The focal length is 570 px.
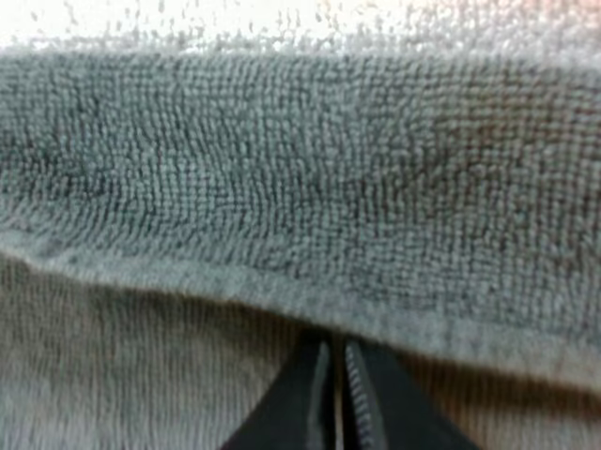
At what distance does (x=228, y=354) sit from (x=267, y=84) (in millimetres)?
60

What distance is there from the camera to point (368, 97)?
106 mm

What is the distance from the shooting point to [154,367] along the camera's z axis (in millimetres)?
132

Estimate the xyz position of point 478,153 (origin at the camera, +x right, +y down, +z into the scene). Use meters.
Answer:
(0.031, -0.015, 0.106)

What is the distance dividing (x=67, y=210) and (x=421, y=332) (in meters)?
0.082

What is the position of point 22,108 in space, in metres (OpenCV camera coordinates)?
(-0.060, -0.026, 0.121)

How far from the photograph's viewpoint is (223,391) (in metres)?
0.129

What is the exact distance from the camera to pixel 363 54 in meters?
0.107

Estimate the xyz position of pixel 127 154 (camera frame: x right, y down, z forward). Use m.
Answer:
(-0.038, -0.017, 0.121)

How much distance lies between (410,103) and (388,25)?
1.6cm

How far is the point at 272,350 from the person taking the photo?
126 millimetres

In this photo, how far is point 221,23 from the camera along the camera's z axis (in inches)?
4.44

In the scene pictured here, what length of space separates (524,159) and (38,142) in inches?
3.89

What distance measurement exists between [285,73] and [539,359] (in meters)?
0.073

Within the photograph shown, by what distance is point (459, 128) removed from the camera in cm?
10.4

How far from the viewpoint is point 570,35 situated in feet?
0.327

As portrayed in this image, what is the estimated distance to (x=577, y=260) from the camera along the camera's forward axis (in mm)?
107

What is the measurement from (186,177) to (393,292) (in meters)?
0.050
